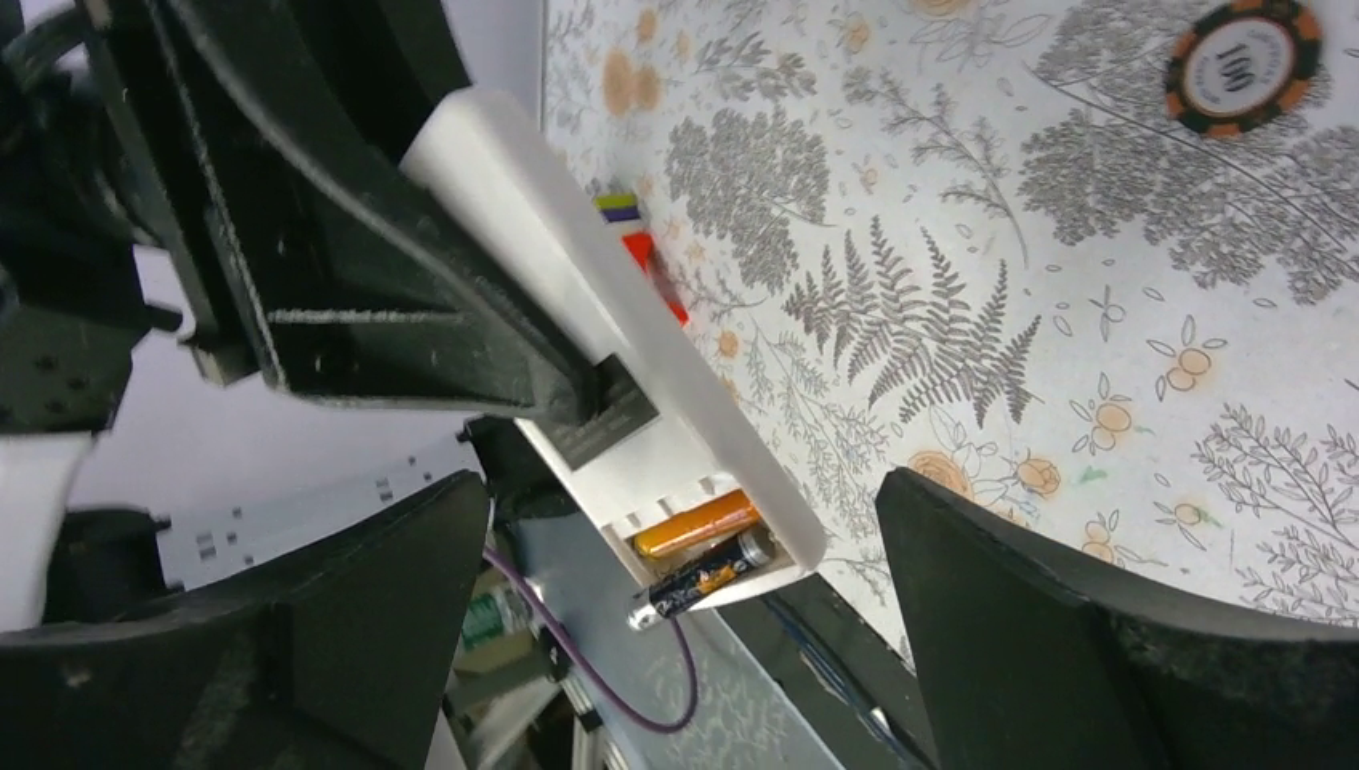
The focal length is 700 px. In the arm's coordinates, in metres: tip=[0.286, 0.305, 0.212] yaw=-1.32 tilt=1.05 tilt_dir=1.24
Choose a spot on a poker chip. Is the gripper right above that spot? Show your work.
Poker chip: at (1247, 55)
Going straight down, the gripper lands at: (713, 467)
Error right in the picture ≈ 0.013 m
Error up in the picture ≈ 0.088 m
Picture right, in the arm's axes = (cos(yaw), sin(yaw)) = (cos(-1.32), sin(-1.32)) = (0.248, -0.969)
Picture up, in the arm's axes = (-sin(yaw), cos(yaw)) = (0.969, 0.248)
Move = error right × picture right + error up × picture up = 0.013 × (0.248, -0.969) + 0.088 × (0.969, 0.248) = (0.088, 0.009) m
Goal = tip + move = (0.286, 0.305) + (0.088, 0.009) = (0.374, 0.314) m
Distance to move = √(0.088² + 0.009²) = 0.088 m
Lined up (within 0.02 m)? 0.088 ≥ 0.02, so no
